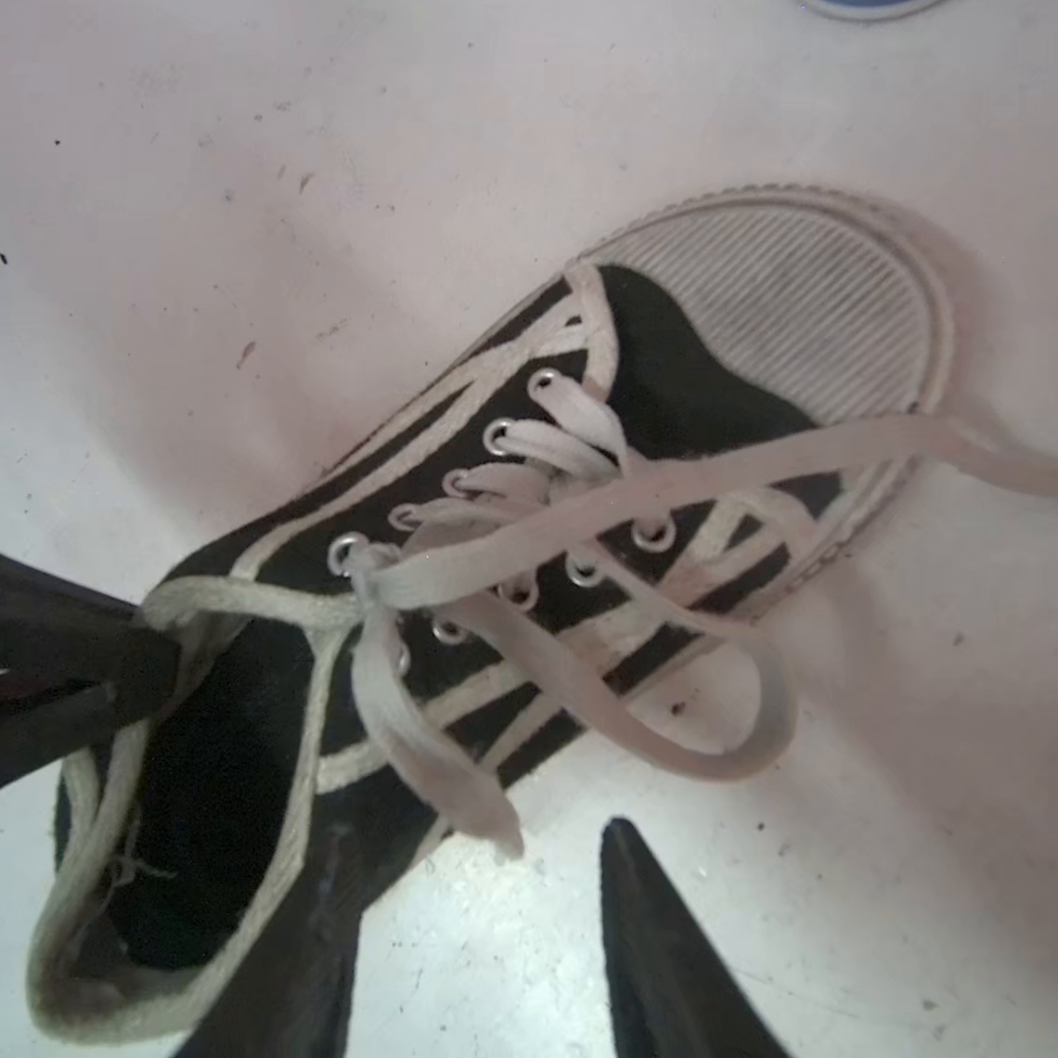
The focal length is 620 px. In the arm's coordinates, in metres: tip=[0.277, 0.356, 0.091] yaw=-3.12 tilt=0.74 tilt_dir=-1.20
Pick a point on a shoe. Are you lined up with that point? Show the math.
Shoe: at (690, 414)
Where the gripper would land, going straight down: (580, 768)
Offset right in the image: about 0.034 m
Offset up in the image: about 0.079 m
Image right, in the arm's axes = (cos(yaw), sin(yaw)) = (cos(-3.12), sin(-3.12)) = (-1.000, -0.022)
Image up, in the arm's axes = (-sin(yaw), cos(yaw)) = (0.022, -1.000)
Move = offset right * image right + offset up * image up = 0.034 * (-1.000, -0.022) + 0.079 * (0.022, -1.000) = (-0.032, -0.080) m
Goal = tip + move = (0.277, 0.356) + (-0.032, -0.080) = (0.245, 0.276) m
Distance to move = sqrt((-0.032)^2 + (-0.080)^2) = 0.086 m
Lined up (within 0.02 m)? 0.086 >= 0.02, so no
